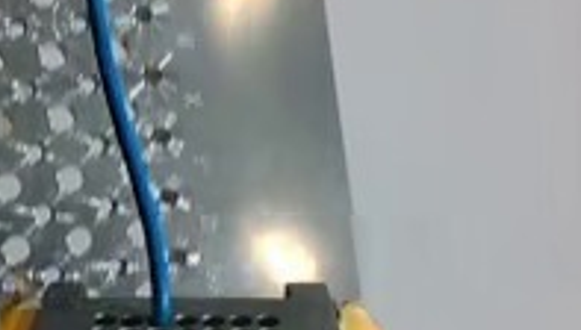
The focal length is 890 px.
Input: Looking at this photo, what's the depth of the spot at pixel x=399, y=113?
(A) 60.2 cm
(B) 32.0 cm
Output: (B)
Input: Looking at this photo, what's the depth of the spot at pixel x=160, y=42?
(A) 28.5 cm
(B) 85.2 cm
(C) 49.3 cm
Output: (A)
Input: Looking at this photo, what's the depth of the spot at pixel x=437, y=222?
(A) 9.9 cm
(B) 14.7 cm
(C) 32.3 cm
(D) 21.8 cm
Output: (C)
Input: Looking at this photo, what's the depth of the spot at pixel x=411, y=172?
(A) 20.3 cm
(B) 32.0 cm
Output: (B)
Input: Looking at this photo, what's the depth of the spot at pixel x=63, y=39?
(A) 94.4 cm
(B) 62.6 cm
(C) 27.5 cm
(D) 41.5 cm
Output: (C)
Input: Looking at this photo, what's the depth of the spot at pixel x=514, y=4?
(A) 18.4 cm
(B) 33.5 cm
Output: (B)
